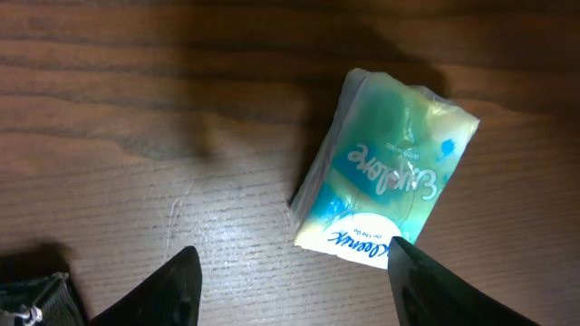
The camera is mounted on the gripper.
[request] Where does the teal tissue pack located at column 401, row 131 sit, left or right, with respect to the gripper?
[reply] Right
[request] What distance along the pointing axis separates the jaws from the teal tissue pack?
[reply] 3.3 centimetres
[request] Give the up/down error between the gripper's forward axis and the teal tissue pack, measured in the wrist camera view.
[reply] 3.6 centimetres up
